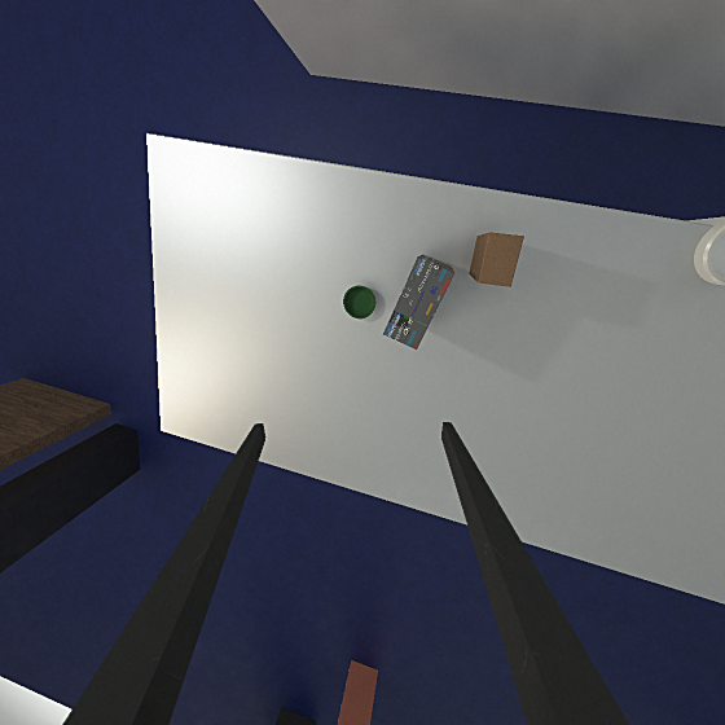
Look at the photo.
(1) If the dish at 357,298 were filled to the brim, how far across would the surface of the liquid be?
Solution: roughly 5.1 cm
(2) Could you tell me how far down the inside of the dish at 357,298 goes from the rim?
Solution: roughly 1.2 cm
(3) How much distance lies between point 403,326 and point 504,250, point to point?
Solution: roughly 14.6 cm
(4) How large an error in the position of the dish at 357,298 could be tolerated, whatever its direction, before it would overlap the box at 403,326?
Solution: roughly 3.7 cm
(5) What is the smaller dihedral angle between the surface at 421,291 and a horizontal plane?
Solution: roughly 0°
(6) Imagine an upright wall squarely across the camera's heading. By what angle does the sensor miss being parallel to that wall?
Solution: roughly 67°
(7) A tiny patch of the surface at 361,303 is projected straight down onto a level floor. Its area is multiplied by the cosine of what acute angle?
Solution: roughly 1°
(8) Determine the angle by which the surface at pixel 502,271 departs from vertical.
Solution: roughly 90°
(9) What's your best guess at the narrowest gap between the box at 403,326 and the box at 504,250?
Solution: roughly 2.9 cm
